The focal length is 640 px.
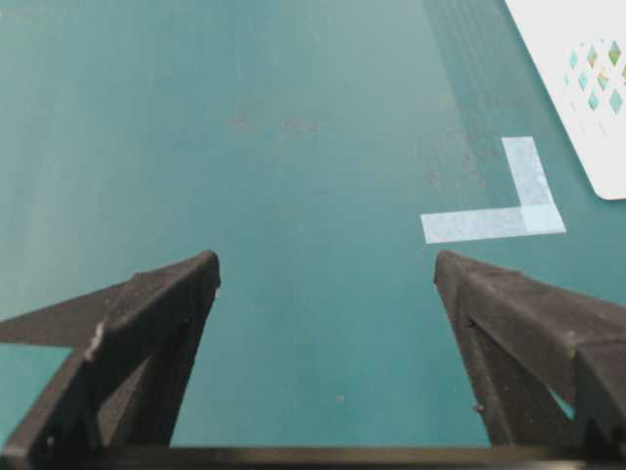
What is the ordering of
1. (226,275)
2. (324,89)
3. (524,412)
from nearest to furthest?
(524,412)
(226,275)
(324,89)

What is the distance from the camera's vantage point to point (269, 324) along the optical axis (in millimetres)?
290

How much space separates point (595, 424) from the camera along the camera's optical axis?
82 mm

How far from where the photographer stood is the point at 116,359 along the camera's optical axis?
96mm

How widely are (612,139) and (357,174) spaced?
0.419ft

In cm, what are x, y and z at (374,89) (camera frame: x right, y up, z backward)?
(3.8, 9.2, -37.6)

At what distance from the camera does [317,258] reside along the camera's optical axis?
1.018ft

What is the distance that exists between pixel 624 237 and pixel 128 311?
291 mm

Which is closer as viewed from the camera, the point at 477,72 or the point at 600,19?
the point at 600,19

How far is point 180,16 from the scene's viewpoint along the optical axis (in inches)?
15.94

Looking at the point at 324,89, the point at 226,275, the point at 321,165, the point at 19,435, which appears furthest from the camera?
the point at 324,89

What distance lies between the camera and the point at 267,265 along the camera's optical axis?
1.007 feet

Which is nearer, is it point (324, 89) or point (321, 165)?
point (321, 165)

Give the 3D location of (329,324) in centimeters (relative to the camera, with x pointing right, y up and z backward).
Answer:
(0.9, -3.7, -29.1)

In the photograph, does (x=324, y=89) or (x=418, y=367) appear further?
(x=324, y=89)

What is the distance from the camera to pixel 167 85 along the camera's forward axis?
371 mm

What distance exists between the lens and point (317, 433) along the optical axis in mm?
263

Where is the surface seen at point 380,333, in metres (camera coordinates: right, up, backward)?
(0.033, -0.041, -0.290)

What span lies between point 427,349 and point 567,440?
17.3 centimetres

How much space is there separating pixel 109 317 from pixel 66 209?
23.7 cm

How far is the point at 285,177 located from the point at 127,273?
95 millimetres

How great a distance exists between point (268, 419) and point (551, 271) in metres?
0.155

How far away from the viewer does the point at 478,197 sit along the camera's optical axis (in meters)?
0.335
